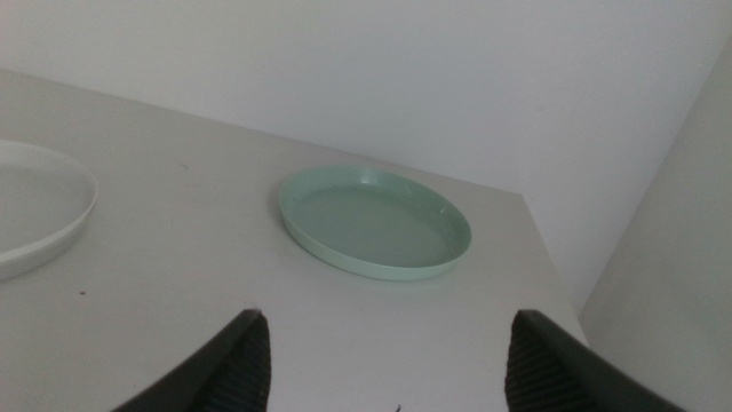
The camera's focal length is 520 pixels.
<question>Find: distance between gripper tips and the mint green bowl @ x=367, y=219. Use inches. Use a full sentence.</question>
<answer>The mint green bowl @ x=367, y=219 sits 15.6 inches from the gripper's fingertips.</answer>
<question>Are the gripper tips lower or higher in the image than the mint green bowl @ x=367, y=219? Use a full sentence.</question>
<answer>In the image, the gripper tips appear lower than the mint green bowl @ x=367, y=219.</answer>
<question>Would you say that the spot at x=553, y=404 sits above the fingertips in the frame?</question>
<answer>No.</answer>
